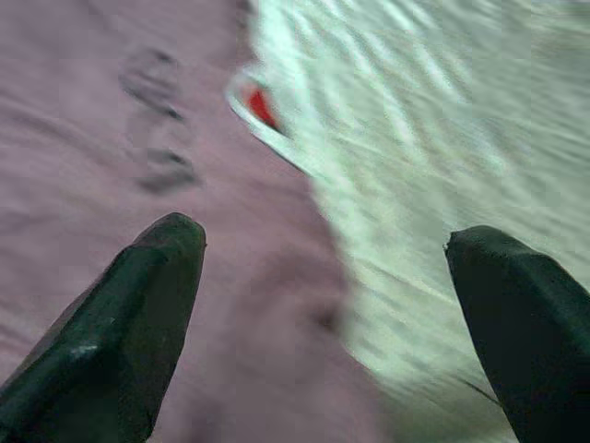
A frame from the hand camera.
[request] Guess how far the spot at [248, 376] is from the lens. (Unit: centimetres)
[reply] around 19.5 centimetres
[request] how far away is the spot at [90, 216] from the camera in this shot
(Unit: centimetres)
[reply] around 22.7 centimetres
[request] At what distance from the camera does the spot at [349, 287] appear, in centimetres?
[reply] around 23.4 centimetres
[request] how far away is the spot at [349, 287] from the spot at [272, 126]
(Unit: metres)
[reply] around 0.142 metres
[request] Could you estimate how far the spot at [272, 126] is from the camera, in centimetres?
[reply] around 29.8 centimetres
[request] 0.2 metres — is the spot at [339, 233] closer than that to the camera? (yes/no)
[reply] no
